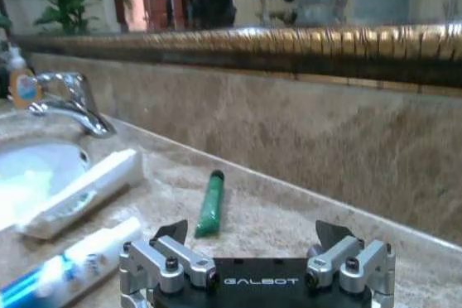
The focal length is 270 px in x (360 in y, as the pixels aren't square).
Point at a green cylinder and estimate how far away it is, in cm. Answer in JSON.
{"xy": [211, 203], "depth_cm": 36.7}
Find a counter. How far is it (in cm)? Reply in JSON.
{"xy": [434, 285], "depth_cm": 26.9}
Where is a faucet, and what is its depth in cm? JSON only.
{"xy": [70, 102], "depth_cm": 66.9}
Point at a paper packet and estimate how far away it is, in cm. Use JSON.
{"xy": [83, 194], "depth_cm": 38.2}
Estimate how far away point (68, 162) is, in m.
0.701
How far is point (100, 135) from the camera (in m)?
0.668
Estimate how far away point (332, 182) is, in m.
0.375
